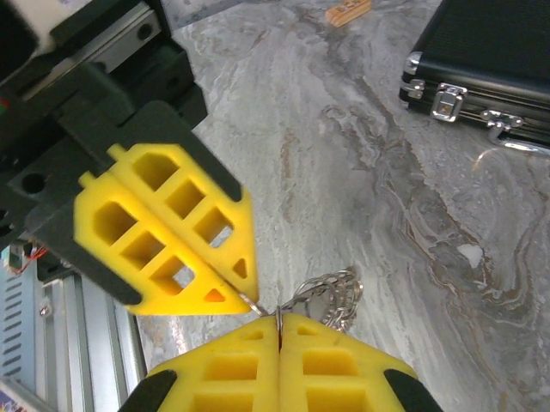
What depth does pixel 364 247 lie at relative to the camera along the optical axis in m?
0.305

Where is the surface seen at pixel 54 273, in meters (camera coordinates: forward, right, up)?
(0.336, -0.224, -0.068)

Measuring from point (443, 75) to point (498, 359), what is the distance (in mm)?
247

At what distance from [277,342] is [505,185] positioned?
324mm

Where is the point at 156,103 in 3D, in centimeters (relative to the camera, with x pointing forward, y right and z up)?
(9.7, -3.5, 3.0)

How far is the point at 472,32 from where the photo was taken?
0.330 m

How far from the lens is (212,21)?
0.546 meters

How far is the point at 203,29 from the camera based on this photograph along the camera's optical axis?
1.764 ft

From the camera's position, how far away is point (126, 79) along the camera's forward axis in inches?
4.75

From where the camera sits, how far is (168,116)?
9.9 cm

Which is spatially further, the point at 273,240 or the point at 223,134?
the point at 223,134

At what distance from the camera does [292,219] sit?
13.08 inches

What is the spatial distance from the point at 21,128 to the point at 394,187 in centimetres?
30.4

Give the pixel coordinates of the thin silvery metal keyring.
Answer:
[333,295]

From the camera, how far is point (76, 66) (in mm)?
95

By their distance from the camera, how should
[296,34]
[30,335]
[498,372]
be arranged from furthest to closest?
1. [296,34]
2. [30,335]
3. [498,372]

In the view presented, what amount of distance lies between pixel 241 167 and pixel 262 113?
0.277 feet

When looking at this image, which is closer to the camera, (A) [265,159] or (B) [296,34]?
(A) [265,159]
